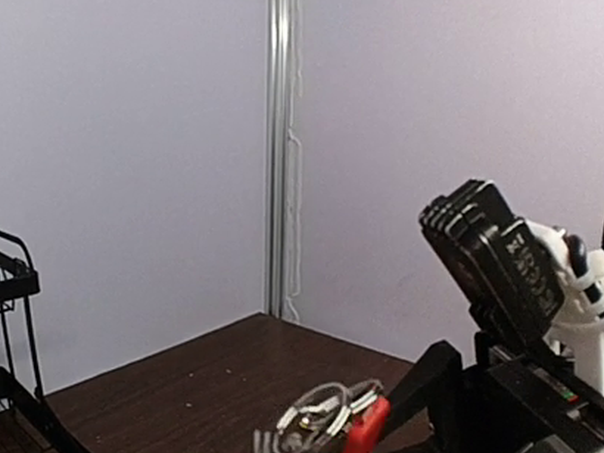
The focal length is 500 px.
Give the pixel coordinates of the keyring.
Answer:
[320,408]

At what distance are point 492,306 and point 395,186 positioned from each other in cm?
69.4

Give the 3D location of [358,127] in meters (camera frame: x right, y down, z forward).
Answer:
(0.101, -0.175, 0.859)

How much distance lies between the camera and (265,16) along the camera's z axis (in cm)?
90.3

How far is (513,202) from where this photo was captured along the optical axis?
0.71 meters

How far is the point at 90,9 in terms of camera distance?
0.61 meters

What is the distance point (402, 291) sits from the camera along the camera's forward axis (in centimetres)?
85.1

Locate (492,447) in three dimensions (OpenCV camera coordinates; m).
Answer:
(0.085, 0.095, 0.191)

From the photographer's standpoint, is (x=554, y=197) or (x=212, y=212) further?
(x=212, y=212)

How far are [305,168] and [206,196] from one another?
20.8 cm

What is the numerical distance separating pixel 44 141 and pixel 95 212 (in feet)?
0.42

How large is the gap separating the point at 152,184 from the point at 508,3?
2.028 ft

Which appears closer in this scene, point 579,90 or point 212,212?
point 579,90

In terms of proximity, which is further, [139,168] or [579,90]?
[139,168]

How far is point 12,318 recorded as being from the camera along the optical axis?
0.58 meters

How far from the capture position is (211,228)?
85.9 cm

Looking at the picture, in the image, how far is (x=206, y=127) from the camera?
823 mm

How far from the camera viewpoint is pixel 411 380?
204mm
